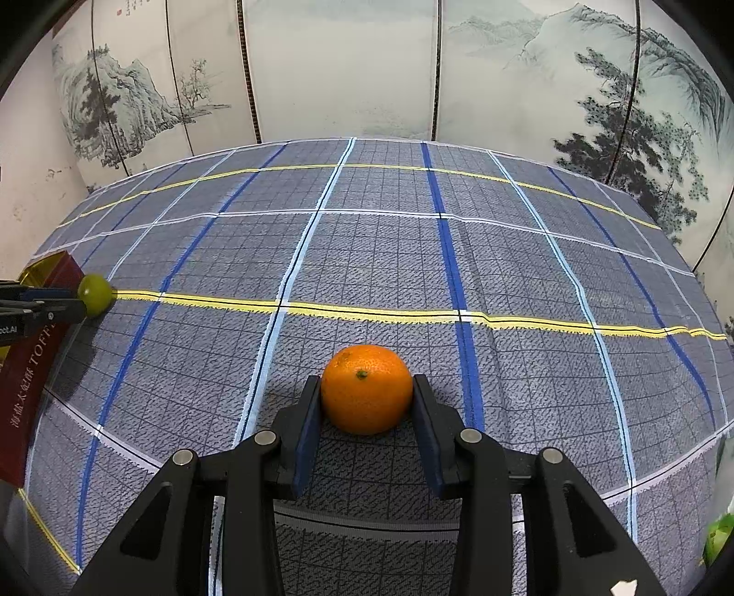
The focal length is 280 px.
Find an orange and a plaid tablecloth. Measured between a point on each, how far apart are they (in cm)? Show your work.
Orange: pixel (365, 389), depth ≈ 9.9 cm
Plaid tablecloth: pixel (527, 257), depth ≈ 18.6 cm
Gap across the image ≈ 14.1 cm
Depth gap = 18.6 - 9.9 = 8.7 cm
Total distance = √(gap across the image² + depth gap²) = √(14.1² + 8.7²) = 16.6 cm
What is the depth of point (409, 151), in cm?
32.7
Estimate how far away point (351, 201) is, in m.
0.237
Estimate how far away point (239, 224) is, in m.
0.222
